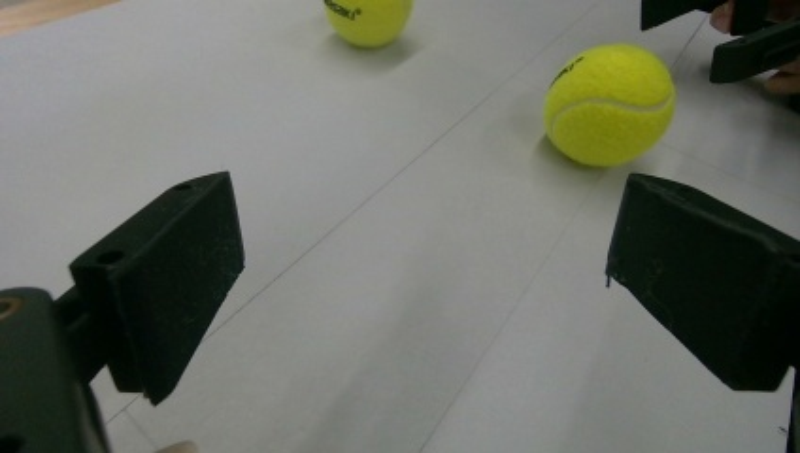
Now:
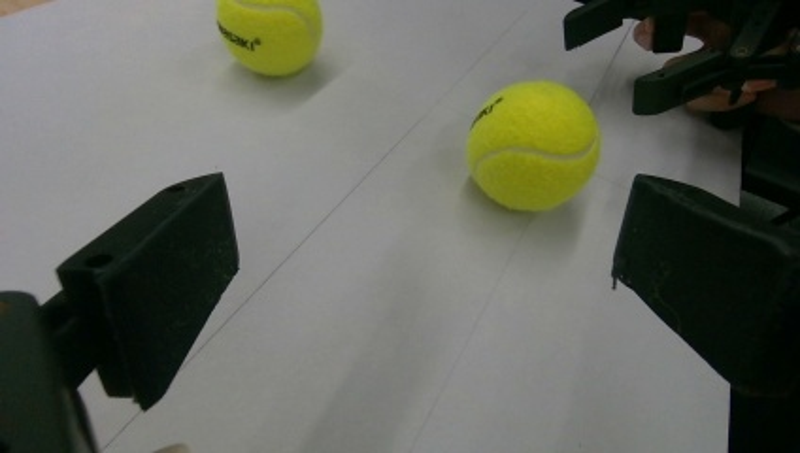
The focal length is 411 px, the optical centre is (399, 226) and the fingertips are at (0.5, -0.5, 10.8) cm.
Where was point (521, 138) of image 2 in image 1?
[600, 90]
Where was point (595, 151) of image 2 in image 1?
[670, 107]
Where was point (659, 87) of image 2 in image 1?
[739, 55]
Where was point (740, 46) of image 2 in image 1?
out of view
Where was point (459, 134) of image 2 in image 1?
[532, 102]
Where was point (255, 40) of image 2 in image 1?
[356, 10]
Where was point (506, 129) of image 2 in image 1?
[586, 82]
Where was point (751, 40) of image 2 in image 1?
out of view
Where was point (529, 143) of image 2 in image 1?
[608, 94]
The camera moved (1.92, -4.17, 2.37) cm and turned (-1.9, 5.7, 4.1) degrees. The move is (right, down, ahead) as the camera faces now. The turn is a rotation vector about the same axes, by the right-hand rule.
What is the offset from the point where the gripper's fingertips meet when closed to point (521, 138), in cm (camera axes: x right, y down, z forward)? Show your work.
Same point in image 1: (600, 90)
Lens distortion: small
Without the rotation = (600, 90) rotated by (1.9, -5.7, -4.1) degrees = (543, 68)
Shift in y = 68 - 138 = -70 px
Pixels from centre = 68 - 226 = -158 px
Depth = (focal length × move down - pixels from centre × move ahead) / shift = (411 × (-4.17) - (-158) × 2.37) / (-70) = (-1713.87 - (-374.46)) / (-70) = -1339.41 / (-70) = 19.1 cm
Right of the camera = (x - centre x) × depth / focal length = (521 - 399) × 19.1 / 411 = 5.7 cm
Down from the camera = (y - centre y) × depth / focal length = (138 - 226) × 19.1 / 411 = -4.1 cm
From the fingertips = (right, down, depth) - fingertips = (5.7, -4.1, 19.1) - (0.5, -0.5, 10.8) = (5.2, -3.6, 8.3) cm
Between the fingers? no
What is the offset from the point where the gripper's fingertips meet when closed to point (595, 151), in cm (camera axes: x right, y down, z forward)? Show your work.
Same point in image 1: (670, 107)
Lens distortion: small
Without the rotation = (670, 107) rotated by (1.9, -5.7, -4.1) degrees = (608, 82)
Shift in y = 82 - 151 = -69 px
Pixels from centre = 82 - 226 = -144 px
Depth = (focal length × move down - pixels from centre × move ahead) / shift = (411 × (-4.17) - (-144) × 2.37) / (-69) = (-1713.87 - (-341.28)) / (-69) = -1372.59 / (-69) = 19.9 cm
Right of the camera = (x - centre x) × depth / focal length = (595 - 399) × 19.9 / 411 = 9.5 cm
Down from the camera = (y - centre y) × depth / focal length = (151 - 226) × 19.9 / 411 = -3.6 cm
From the fingertips = (right, down, depth) - fingertips = (9.5, -3.6, 19.9) - (0.5, -0.5, 10.8) = (9.0, -3.1, 9.1) cm
Between the fingers? no
